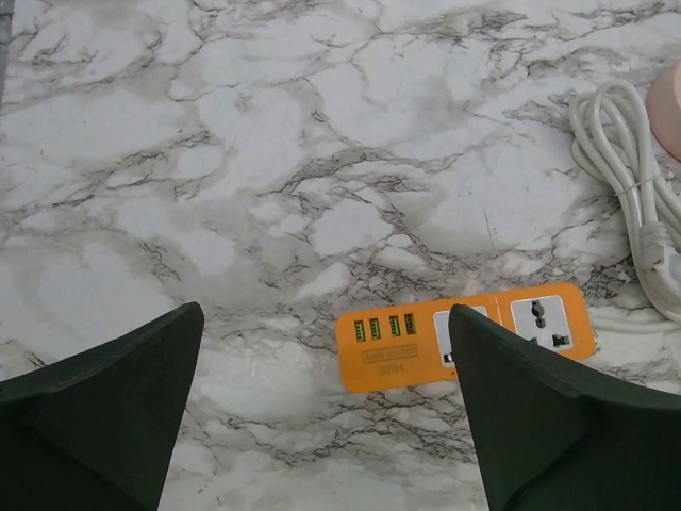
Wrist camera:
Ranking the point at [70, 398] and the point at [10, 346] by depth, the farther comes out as the point at [10, 346].
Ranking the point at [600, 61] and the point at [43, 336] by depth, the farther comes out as the point at [600, 61].
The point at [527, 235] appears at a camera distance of 307 millimeters.
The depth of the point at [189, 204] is 309 millimeters.
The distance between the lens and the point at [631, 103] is 287 millimeters.
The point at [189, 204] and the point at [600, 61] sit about 355 millimeters from each other.
